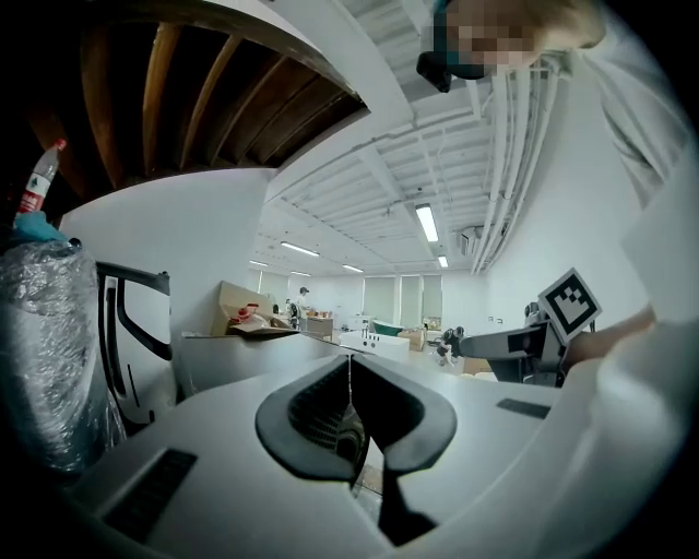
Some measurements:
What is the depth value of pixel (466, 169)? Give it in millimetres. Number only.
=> 1453
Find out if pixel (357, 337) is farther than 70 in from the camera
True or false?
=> True
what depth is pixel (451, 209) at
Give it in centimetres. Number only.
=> 226.9
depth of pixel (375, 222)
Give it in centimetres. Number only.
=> 301.5
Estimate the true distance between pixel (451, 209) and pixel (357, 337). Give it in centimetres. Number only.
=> 311.1
